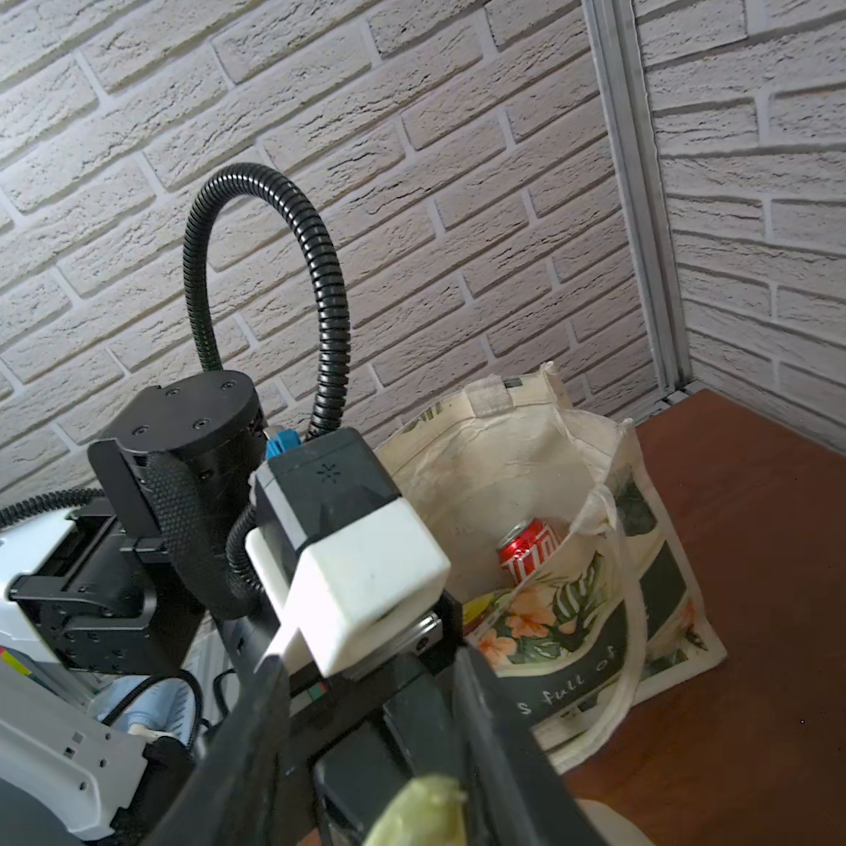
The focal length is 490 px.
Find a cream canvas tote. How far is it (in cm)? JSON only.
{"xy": [532, 459], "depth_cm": 48.8}
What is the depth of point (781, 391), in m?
0.589
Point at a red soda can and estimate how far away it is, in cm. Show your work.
Location: (528, 550)
Edge pixels: (504, 568), (548, 527)
Apparent span = √((548 - 504)² + (568 - 527)²) = 60 px
Actual span ≈ 5.7 cm
Depth = focal length × actual span / apparent span = 490 × 5.7 / 60 = 46.5 cm
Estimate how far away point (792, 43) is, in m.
0.411
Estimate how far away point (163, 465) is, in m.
0.171
